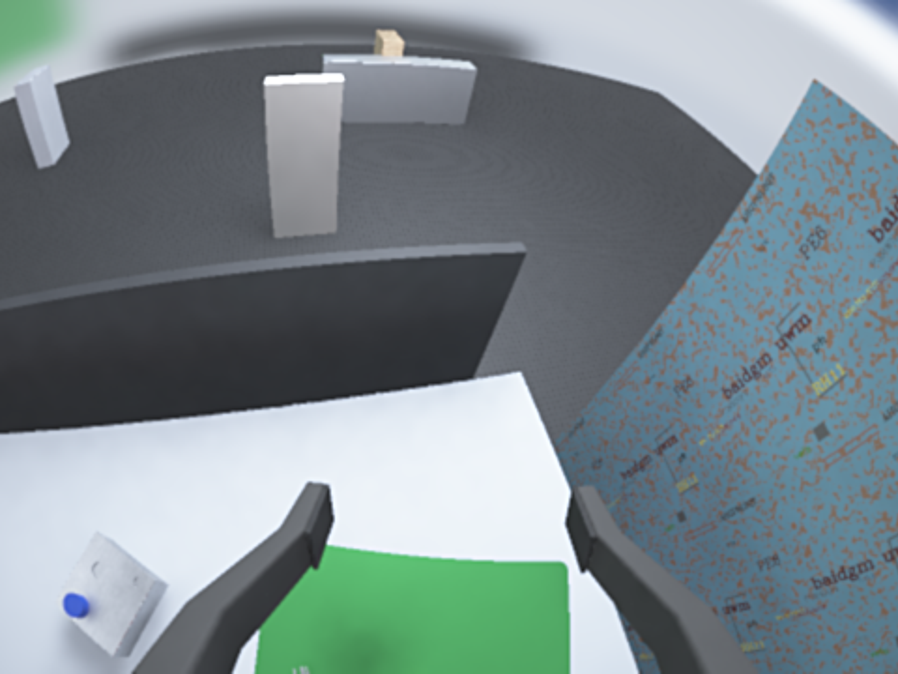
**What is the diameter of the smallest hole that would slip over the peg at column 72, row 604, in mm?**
28

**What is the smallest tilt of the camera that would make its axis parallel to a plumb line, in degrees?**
40

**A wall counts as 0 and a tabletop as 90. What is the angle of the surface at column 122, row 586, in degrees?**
90

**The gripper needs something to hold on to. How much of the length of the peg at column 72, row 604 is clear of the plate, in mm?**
15

